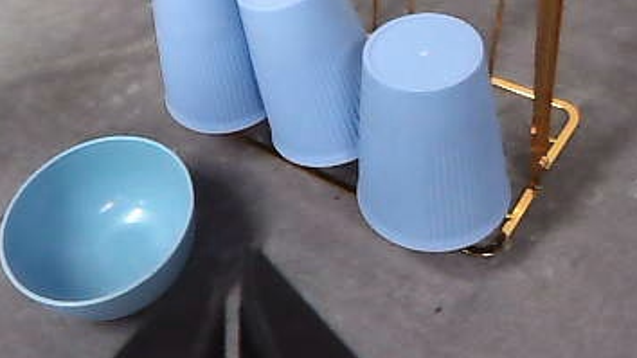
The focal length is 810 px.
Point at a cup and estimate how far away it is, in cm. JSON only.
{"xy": [432, 161], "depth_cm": 39.4}
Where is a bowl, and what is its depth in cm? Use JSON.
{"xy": [96, 232], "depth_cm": 53.5}
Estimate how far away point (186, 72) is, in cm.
50.6
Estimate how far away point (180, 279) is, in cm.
50.5
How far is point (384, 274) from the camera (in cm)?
47.5
